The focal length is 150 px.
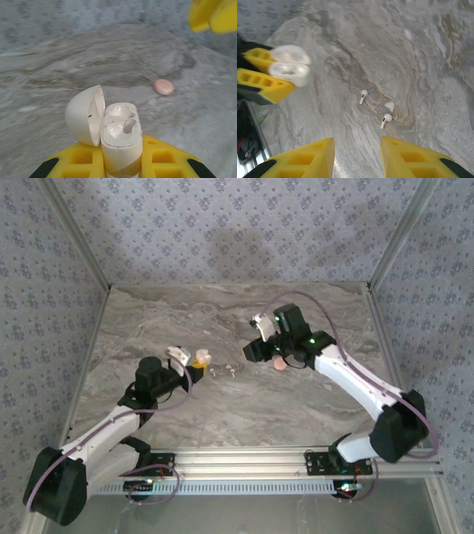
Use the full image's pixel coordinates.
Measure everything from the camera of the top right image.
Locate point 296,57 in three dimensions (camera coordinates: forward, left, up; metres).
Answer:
(0.174, 0.072, 0.039)

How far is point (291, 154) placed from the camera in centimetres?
6.9

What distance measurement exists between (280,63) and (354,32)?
278mm

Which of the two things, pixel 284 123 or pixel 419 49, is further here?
pixel 284 123

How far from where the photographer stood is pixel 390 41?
35.5 centimetres

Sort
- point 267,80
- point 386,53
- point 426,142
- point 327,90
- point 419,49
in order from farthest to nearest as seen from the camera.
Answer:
point 327,90 → point 386,53 → point 419,49 → point 426,142 → point 267,80

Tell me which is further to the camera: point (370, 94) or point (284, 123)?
point (284, 123)

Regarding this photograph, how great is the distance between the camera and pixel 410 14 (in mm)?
361

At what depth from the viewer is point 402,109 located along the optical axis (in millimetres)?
289

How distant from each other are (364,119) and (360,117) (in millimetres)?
12

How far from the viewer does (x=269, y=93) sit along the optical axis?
17.0 cm

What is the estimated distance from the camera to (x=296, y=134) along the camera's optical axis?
1.173ft

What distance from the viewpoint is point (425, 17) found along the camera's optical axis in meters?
0.343

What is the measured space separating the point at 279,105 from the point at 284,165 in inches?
15.80

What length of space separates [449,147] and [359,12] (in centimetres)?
40.5

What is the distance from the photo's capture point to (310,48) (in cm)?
44.9

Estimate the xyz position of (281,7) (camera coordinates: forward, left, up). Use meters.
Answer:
(0.569, 0.296, 0.325)
